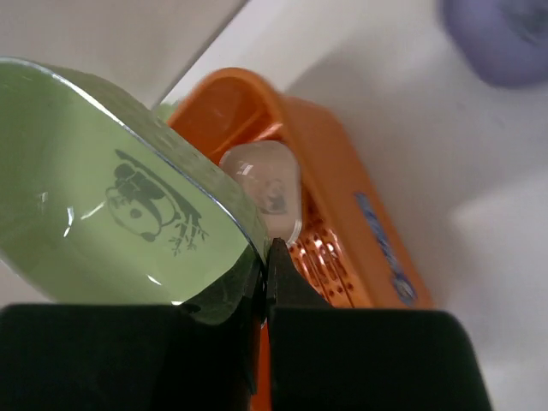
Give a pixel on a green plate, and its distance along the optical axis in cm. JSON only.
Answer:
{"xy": [112, 205], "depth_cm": 18.6}

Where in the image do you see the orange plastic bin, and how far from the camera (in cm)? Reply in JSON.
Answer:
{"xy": [367, 222], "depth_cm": 31.9}

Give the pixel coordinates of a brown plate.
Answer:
(265,184)

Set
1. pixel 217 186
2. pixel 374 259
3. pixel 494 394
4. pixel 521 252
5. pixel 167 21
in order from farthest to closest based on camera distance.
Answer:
pixel 167 21 → pixel 494 394 → pixel 521 252 → pixel 374 259 → pixel 217 186

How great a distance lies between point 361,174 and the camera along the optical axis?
0.379 metres

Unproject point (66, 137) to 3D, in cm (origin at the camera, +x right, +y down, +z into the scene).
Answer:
(-10.7, -3.3, 16.5)

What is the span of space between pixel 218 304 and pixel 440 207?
1.161 ft

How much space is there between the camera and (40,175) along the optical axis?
17.4 centimetres

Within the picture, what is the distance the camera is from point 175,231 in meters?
0.183

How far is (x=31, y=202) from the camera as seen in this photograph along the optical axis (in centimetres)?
17.7

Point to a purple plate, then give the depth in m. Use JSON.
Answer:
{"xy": [504, 38], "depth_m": 0.316}

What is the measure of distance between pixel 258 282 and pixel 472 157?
33.4cm

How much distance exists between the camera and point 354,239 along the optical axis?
274 millimetres

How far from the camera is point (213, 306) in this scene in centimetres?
7.6

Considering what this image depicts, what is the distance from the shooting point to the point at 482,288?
359 millimetres

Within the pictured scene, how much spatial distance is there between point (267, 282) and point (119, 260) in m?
0.136

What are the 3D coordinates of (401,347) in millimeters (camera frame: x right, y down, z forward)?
(11, 13, 31)

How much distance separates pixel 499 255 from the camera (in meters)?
0.346

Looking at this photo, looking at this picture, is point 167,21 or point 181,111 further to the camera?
point 167,21

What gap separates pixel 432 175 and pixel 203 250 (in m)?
0.293

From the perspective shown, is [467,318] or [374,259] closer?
[374,259]
